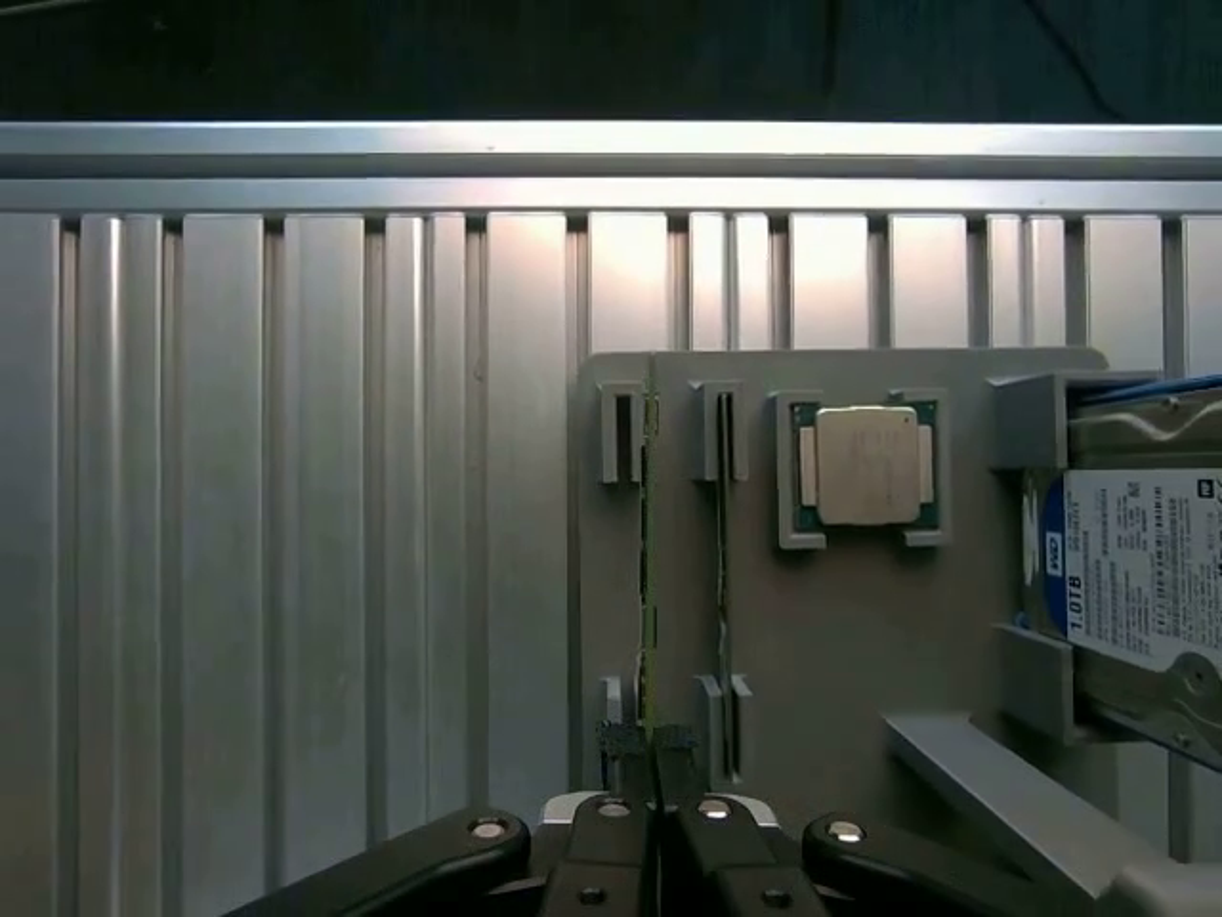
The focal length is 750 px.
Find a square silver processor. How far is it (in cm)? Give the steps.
Pixel: (867, 447)
Edge pixels: (869, 407), (869, 524)
Apparent span = 524 - 407 = 117 px
Real span: about 4.3 cm
Depth = focal length * real span / apparent span = 750 * 4.3 / 117 = 27.6 cm
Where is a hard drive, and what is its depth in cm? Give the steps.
Pixel: (1127, 524)
Edge pixels: (1122, 390), (1122, 726)
Apparent span = 726 - 390 = 336 px
Real span: about 10.5 cm
Depth = focal length * real span / apparent span = 750 * 10.5 / 336 = 23.4 cm
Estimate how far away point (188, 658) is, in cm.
28.8
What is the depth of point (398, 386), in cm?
29.2
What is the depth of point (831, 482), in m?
0.274
